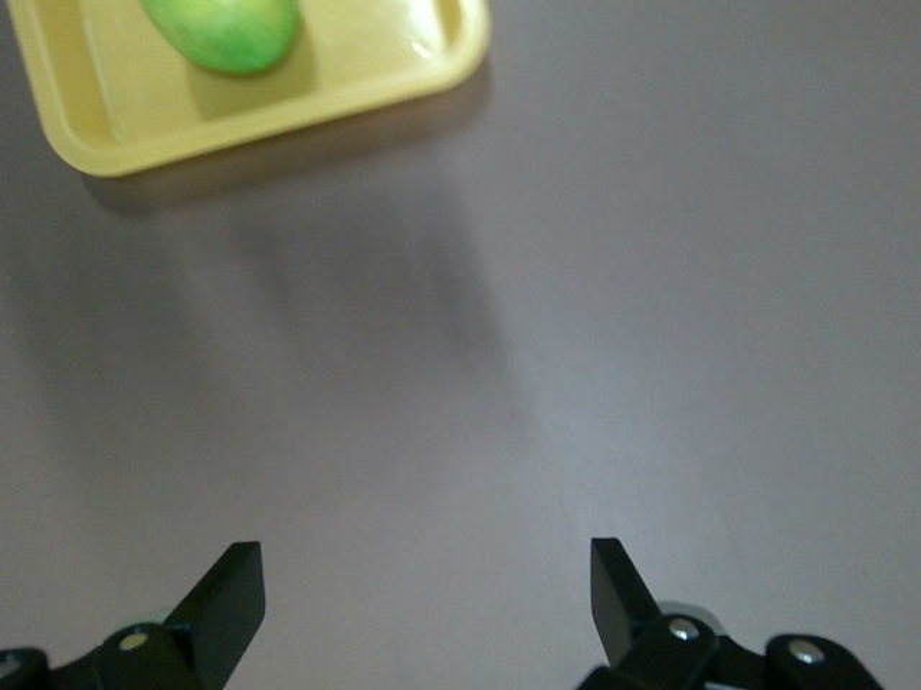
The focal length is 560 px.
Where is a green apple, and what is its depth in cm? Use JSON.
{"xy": [238, 36], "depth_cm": 28.9}
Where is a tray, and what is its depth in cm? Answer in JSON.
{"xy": [125, 107], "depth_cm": 34.2}
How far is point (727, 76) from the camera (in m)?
0.332
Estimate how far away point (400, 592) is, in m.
0.351
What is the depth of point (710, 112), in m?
0.334
